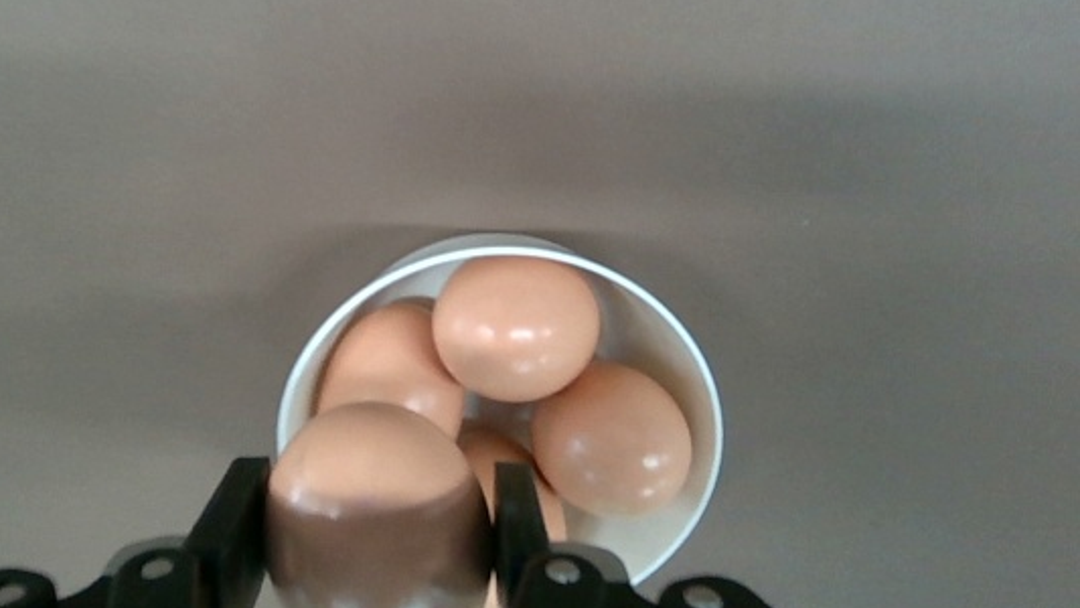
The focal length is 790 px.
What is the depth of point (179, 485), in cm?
27.1
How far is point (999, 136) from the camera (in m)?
0.230
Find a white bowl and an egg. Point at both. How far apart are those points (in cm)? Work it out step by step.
White bowl: at (645, 337), depth ≈ 22.9 cm
Egg: at (608, 436), depth ≈ 21.3 cm
Difference across the image ≈ 2.8 cm
Depth difference = 22.9 - 21.3 = 1.6 cm
Distance = √(difference across the image² + depth difference²) = √(2.8² + 1.6²) = 3.2 cm
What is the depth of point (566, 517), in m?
0.236
